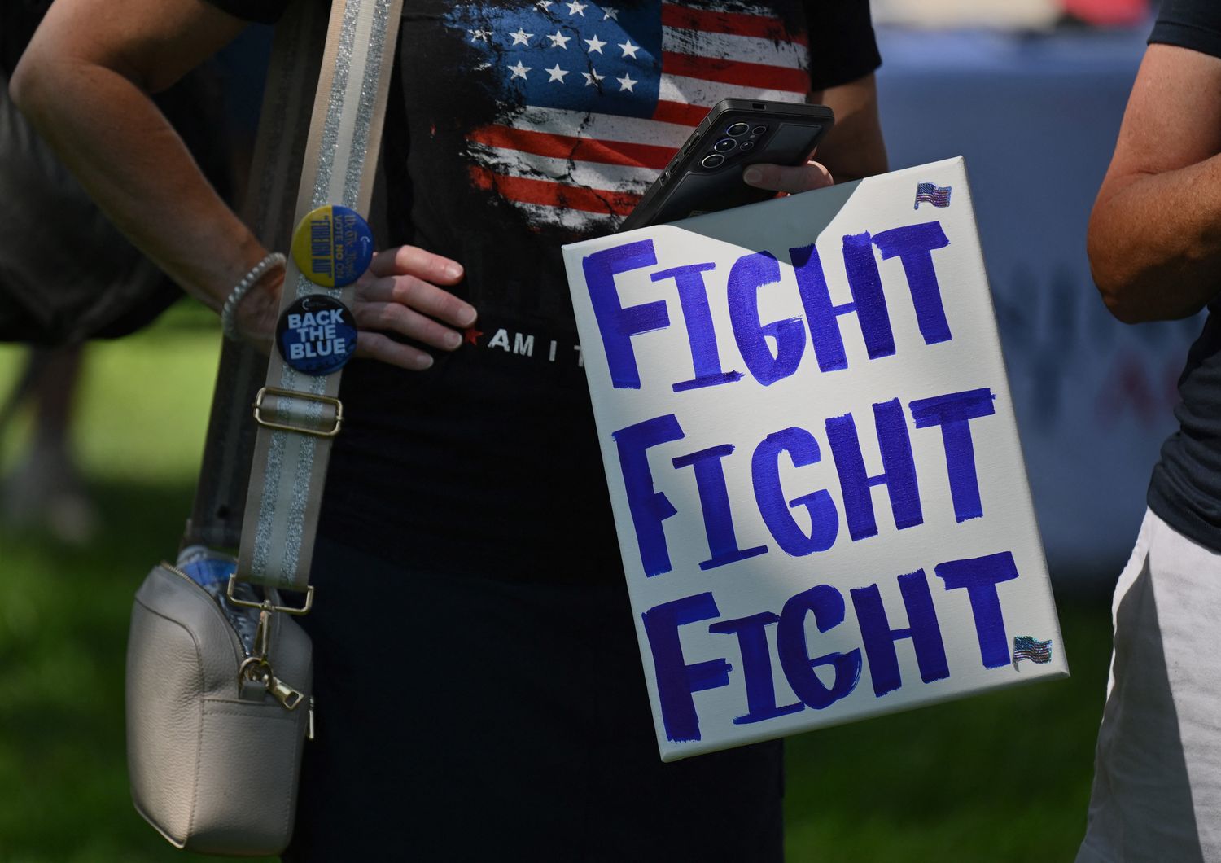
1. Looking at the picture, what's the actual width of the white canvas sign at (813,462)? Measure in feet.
0.9 ft.
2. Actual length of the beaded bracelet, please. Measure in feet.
0.2 ft.
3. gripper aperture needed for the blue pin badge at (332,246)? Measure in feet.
0.2 ft.
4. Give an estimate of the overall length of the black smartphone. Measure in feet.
0.5 ft.
